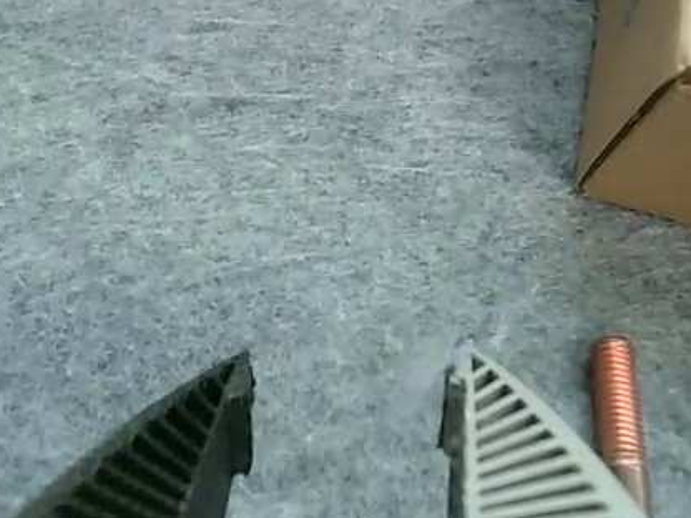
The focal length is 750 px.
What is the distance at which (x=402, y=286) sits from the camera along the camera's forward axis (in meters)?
0.183

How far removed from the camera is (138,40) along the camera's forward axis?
20.5 centimetres

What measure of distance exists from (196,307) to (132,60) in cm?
7.5

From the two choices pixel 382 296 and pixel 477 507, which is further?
pixel 382 296

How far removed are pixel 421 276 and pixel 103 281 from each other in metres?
0.077

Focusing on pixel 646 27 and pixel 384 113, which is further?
pixel 384 113

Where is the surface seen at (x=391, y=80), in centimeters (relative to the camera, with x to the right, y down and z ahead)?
(1.2, -4.9, 20.8)

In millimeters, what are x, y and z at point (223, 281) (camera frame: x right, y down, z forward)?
(-29, 5, 178)

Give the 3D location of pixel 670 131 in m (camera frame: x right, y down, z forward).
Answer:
(0.069, -0.027, 0.165)

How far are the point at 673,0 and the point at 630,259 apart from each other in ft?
0.203

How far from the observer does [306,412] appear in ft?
0.551

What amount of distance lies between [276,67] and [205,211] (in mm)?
48

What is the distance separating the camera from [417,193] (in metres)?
0.194

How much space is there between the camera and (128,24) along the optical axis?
20.7 cm

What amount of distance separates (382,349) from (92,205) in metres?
0.080

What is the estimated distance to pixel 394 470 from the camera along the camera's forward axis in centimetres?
16.5

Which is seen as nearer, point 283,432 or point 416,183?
point 283,432

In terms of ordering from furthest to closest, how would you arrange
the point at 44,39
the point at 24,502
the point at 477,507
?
the point at 44,39
the point at 24,502
the point at 477,507

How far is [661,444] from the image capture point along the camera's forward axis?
174 millimetres

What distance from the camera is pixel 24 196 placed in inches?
7.17

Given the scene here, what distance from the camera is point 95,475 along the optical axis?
0.307 ft

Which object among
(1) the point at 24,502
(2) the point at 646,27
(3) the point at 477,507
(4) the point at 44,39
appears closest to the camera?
(3) the point at 477,507

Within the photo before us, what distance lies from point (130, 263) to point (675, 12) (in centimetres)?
13.2
